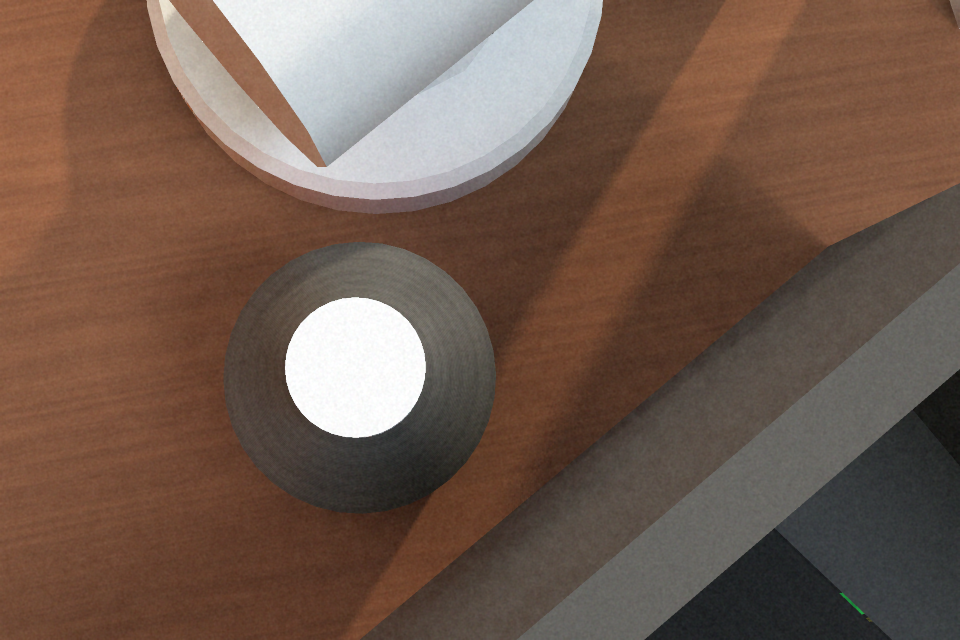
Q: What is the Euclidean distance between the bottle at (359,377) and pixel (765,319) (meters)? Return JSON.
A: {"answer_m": 0.136}
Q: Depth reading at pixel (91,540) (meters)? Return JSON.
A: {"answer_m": 0.469}
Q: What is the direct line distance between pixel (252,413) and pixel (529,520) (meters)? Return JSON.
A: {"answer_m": 0.085}
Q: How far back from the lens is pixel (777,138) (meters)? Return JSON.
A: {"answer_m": 0.490}
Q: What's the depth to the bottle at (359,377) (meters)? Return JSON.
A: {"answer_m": 0.338}
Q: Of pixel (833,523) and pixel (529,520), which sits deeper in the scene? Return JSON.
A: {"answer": "pixel (833,523)"}
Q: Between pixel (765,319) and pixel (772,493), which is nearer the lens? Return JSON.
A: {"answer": "pixel (772,493)"}
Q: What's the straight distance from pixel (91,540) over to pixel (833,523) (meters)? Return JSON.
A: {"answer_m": 0.222}
